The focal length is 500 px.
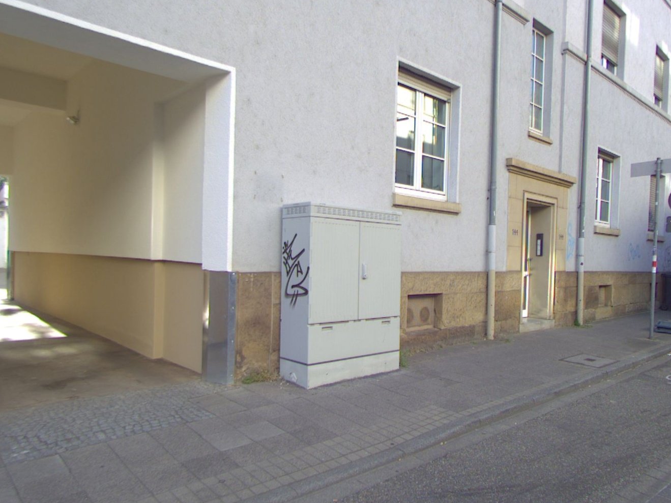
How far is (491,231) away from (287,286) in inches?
167

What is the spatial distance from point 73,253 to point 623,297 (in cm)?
1228

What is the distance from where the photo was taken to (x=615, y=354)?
7323 millimetres

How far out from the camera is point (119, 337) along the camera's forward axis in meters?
7.29

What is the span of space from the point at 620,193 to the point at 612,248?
1.44m

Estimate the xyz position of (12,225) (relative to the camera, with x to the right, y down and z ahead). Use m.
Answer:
(-7.93, -0.62, 12.73)

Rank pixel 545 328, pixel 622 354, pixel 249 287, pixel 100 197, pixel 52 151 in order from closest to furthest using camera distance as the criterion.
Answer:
pixel 249 287 → pixel 622 354 → pixel 100 197 → pixel 545 328 → pixel 52 151

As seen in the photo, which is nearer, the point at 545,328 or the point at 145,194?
the point at 145,194

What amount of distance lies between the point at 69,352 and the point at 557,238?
8627 mm

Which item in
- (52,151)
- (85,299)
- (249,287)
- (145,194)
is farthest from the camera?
(52,151)

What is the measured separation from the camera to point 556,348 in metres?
7.50

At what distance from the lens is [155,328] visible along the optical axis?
6376 millimetres

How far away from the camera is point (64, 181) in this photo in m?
9.25

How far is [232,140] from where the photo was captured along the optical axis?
5159mm

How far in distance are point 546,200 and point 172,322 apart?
719cm

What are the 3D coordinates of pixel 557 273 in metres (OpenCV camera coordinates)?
(4.43, 0.43, 9.93)

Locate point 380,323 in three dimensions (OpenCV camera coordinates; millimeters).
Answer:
(523, 793, 5769)

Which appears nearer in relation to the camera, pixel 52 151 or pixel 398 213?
pixel 398 213

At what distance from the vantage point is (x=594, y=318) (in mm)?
11111

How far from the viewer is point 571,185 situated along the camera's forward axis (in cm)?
1025

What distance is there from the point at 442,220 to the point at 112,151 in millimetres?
4856

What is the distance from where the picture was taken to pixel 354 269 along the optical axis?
5514 mm

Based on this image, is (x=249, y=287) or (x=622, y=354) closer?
(x=249, y=287)
